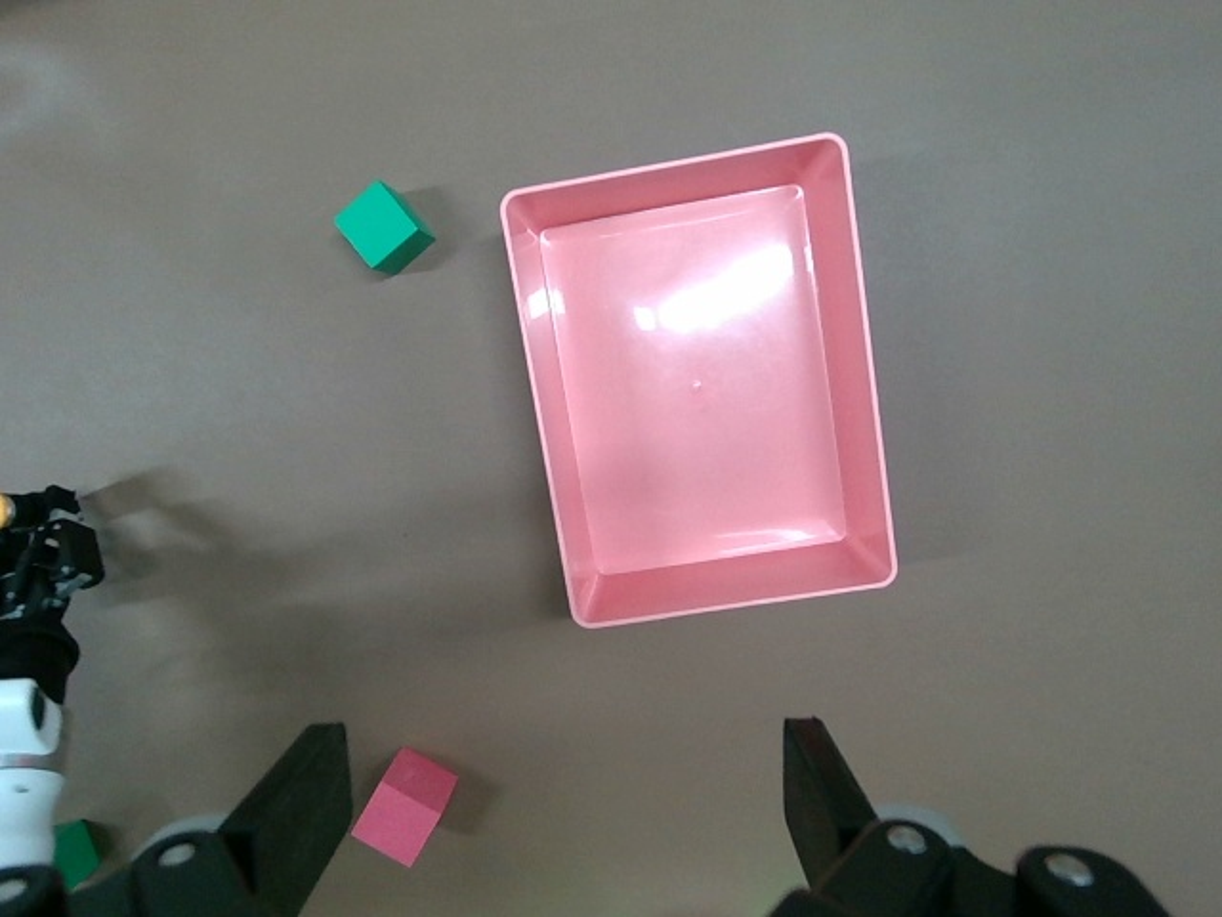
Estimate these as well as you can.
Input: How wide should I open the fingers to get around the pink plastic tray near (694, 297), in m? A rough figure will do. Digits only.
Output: 0.24
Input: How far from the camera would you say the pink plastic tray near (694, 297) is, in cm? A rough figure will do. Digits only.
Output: 61
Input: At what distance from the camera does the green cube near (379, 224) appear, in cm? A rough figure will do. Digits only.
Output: 56
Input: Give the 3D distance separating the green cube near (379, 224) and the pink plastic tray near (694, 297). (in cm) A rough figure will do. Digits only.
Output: 25
